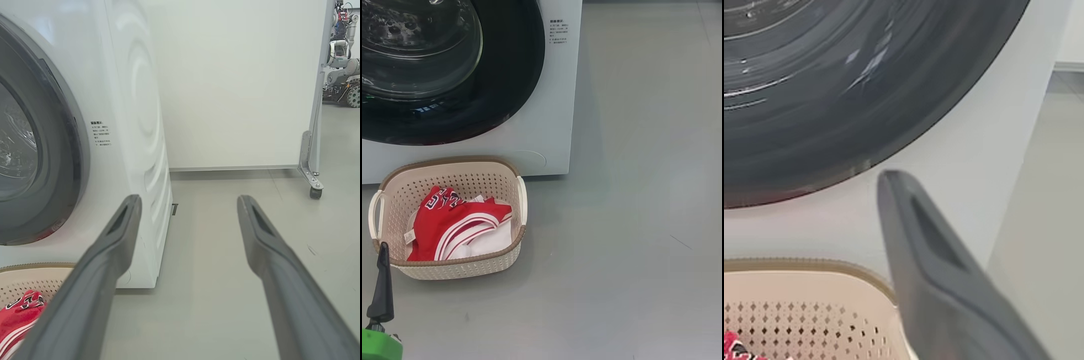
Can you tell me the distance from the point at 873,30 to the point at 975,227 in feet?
0.71

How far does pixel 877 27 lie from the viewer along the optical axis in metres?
0.41

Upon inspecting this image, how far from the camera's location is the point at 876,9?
40.2 cm

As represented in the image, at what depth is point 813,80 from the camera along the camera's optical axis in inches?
16.66

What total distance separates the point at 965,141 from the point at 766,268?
18.6 centimetres

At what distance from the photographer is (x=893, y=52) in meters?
0.41

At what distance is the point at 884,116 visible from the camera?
0.42 meters

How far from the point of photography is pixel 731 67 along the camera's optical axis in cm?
42.3

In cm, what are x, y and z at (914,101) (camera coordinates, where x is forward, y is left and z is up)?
(42.1, -0.7, 5.2)

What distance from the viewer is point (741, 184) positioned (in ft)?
1.43

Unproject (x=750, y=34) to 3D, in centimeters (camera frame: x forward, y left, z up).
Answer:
(42.5, 10.9, 10.5)

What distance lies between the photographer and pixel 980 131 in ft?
1.59

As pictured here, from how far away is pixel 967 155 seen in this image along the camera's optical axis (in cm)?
49.9

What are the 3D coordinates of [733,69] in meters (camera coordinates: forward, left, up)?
(0.423, 0.121, 0.078)
